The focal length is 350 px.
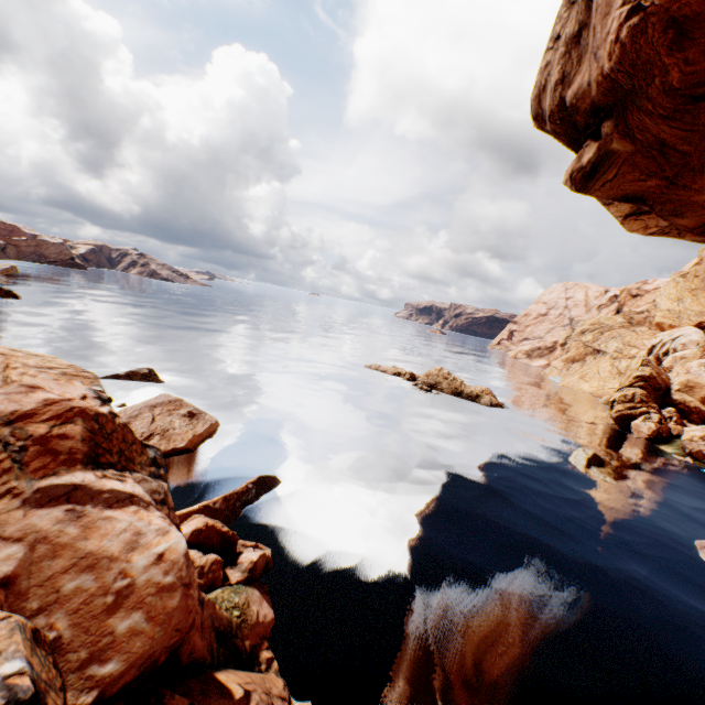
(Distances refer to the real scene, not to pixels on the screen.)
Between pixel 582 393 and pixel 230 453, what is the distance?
62.3 meters

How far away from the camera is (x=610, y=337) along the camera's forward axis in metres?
69.6

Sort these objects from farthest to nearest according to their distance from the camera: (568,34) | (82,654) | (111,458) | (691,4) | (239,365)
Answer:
(239,365) → (568,34) → (691,4) → (111,458) → (82,654)

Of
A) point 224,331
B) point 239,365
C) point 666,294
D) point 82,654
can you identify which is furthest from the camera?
point 666,294

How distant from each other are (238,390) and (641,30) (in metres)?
28.6

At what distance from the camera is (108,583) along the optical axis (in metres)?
4.26

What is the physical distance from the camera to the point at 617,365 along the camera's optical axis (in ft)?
204

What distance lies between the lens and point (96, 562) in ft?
14.2

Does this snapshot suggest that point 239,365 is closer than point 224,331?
Yes

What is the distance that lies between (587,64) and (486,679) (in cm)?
2578

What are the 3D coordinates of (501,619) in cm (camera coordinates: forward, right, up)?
(1097, 464, -831)

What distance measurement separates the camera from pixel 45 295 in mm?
52812

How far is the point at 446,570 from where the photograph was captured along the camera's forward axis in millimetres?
12602

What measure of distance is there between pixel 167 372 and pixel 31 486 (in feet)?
85.5

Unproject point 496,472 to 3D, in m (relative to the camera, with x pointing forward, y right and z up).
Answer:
(21.70, 8.85, -7.36)

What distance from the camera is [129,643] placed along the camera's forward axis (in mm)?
4039

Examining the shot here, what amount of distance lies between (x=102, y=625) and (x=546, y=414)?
43501 mm

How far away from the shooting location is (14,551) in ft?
13.2

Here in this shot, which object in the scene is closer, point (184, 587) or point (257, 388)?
point (184, 587)

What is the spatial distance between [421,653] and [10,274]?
306ft

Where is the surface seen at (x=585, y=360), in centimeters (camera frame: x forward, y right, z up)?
(7131, 4713, -167)

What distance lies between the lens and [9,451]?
15.4 ft

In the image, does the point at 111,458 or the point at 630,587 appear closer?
the point at 111,458
